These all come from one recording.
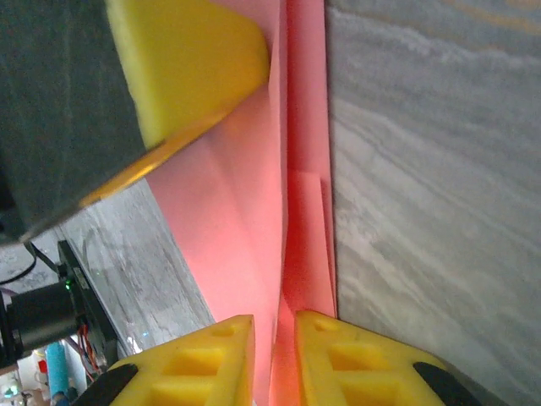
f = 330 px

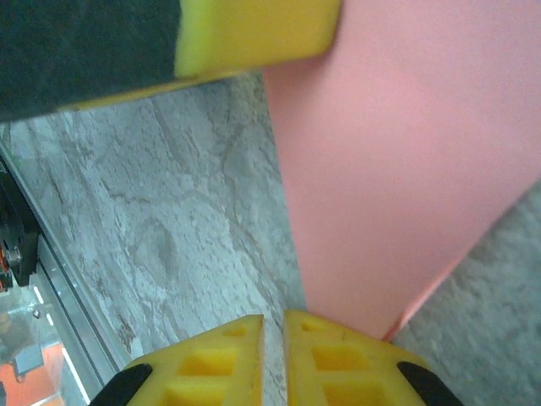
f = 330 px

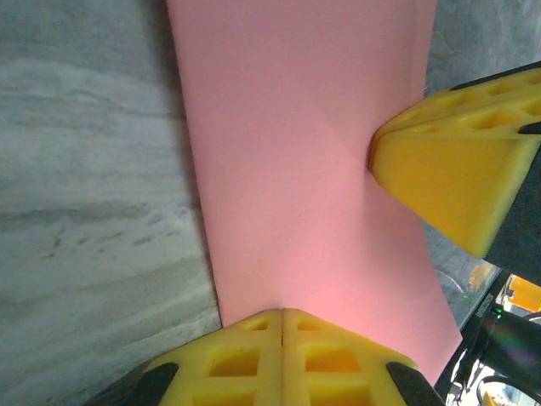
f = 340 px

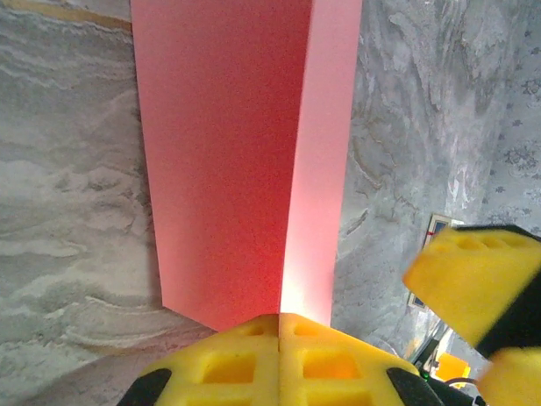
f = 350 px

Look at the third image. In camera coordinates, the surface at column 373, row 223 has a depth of 0.118 meters.
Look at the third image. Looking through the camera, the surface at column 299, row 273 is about 0.094 meters away.
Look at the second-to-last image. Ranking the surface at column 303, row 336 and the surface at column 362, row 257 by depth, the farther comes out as the surface at column 362, row 257.
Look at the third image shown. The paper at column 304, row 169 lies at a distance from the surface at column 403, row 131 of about 0.033 meters.
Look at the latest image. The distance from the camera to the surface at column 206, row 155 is 0.075 meters.
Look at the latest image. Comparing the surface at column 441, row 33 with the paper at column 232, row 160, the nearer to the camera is the paper at column 232, row 160.
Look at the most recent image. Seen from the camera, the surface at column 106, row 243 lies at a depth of 0.081 meters.
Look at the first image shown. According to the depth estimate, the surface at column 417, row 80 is 0.061 meters from the camera.
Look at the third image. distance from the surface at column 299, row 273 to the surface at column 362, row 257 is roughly 0.035 meters
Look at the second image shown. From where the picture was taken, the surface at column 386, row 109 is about 0.071 meters away.
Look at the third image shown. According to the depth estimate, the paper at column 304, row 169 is 0.083 meters from the camera.
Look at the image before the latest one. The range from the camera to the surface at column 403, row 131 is 0.094 meters.
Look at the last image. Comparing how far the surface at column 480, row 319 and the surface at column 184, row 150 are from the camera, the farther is the surface at column 480, row 319.
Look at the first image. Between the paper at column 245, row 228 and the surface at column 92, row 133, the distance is 0.055 meters.
